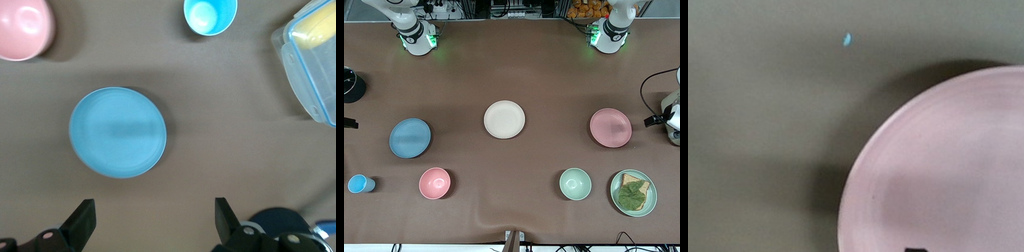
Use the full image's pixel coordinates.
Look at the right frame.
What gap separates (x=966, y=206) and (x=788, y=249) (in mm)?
120

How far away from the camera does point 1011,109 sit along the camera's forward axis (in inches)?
11.78

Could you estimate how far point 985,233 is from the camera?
0.321m

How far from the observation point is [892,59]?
0.937 ft

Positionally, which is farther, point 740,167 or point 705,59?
point 740,167

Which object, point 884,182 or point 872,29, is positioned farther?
point 884,182

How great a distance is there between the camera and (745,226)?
309 millimetres

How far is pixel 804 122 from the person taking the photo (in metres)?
0.292

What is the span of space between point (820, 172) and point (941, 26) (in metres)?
0.117

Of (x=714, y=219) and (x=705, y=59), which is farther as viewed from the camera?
(x=714, y=219)

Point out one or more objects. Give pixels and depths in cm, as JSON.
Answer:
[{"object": "pink plate", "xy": [1014, 205], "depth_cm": 31.7}]

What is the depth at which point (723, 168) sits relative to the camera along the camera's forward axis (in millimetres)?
297

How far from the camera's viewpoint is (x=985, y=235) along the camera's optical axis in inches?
12.67

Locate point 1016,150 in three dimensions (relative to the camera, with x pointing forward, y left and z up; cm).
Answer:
(30.7, -9.9, -1.4)

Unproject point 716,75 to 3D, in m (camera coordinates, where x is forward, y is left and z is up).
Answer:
(0.280, 0.086, 0.031)

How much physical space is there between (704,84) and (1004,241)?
0.219 meters

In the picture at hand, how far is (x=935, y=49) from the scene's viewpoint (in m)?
0.286

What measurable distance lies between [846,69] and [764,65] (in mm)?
50
